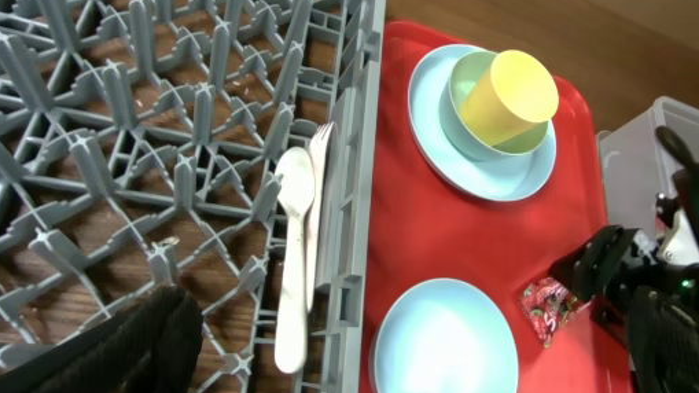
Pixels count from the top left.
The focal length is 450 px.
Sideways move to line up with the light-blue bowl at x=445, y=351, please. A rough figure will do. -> right 3cm
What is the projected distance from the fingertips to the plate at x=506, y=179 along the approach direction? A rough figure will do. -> ~34cm
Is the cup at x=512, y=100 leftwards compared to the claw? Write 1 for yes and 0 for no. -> 0
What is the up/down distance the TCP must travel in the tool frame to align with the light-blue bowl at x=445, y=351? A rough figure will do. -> down 23cm
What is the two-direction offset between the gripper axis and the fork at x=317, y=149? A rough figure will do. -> left 8cm; down 8cm
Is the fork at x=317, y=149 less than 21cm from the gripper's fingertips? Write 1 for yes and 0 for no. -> 0
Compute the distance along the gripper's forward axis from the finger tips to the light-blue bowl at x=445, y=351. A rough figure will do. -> ~18cm
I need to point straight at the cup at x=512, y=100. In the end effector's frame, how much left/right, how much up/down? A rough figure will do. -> right 9cm; down 6cm
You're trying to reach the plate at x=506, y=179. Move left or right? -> right
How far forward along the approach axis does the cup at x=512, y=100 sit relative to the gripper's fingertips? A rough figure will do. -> ~31cm
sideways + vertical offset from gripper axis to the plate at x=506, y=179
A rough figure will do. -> right 10cm; down 16cm
